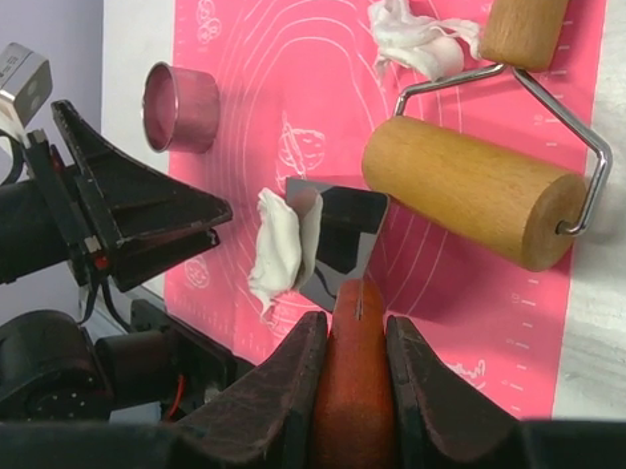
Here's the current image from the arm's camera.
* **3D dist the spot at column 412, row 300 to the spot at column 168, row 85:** 28.3 cm.
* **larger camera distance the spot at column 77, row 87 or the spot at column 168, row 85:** The spot at column 77, row 87.
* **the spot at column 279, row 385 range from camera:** 9.3 cm.
